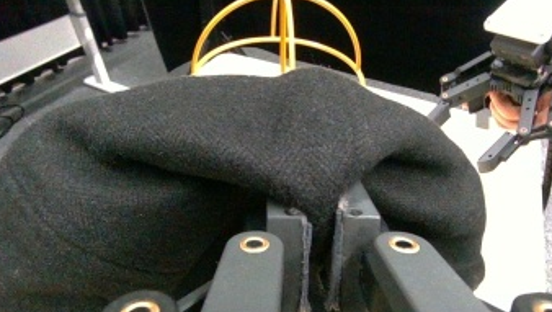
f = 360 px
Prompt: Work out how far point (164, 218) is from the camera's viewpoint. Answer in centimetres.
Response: Around 9.4 cm.

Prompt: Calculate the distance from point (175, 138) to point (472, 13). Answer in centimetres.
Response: Roughly 145.5 cm.

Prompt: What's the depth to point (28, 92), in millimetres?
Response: Its depth is about 1860 mm.

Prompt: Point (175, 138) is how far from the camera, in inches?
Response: The camera is 3.4 in from point (175, 138).

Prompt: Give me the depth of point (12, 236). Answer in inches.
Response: It's 3.6 in away.

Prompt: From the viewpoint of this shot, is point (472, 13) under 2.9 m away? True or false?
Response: true

